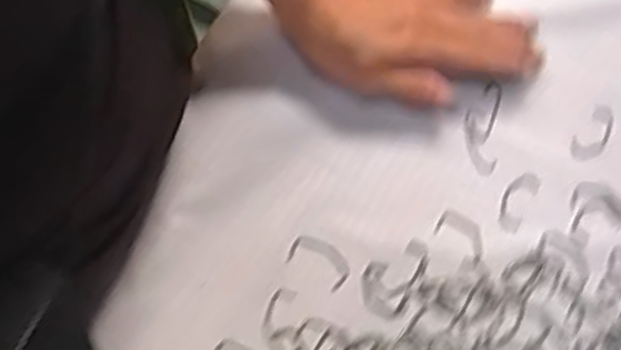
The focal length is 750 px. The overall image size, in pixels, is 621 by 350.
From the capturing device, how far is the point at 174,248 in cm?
44.0

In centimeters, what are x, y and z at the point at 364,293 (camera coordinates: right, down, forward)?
(3.2, 6.9, 43.8)

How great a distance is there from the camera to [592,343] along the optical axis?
426 millimetres

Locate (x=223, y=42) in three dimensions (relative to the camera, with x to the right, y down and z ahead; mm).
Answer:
(-55, -84, 477)

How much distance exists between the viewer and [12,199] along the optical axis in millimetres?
334

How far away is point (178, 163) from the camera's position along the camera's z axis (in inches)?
17.74

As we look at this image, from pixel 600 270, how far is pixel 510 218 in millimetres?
60

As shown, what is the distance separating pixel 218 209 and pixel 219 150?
0.116 ft

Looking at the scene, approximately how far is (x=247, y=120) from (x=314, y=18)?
75mm

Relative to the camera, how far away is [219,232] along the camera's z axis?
0.45m

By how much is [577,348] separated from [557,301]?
0.091 ft

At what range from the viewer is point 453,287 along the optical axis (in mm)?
437

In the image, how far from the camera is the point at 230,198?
1.475 ft

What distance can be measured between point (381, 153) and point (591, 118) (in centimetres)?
13.7

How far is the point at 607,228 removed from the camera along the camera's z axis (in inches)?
17.50

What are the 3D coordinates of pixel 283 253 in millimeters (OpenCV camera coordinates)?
(-15, 46, 444)

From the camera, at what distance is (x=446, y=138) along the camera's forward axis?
0.47 m

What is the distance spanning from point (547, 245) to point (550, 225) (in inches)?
0.50
